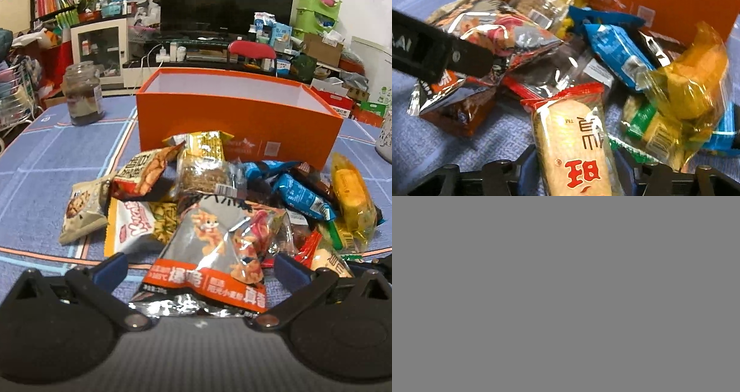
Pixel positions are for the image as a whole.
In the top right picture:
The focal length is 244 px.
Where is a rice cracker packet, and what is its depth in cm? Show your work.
Pixel: (574, 152)
Endpoints: (539, 164), (610, 148)
Size in pixels = sqrt((610 - 539)**2 + (164 - 148)**2) = 73 px
True size ~ 3.8 cm
Distance = focal length * true size / size in pixels = 244 * 3.8 / 73 = 12.7 cm
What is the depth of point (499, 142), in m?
0.174
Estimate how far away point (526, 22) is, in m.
0.169
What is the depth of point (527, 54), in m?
0.169
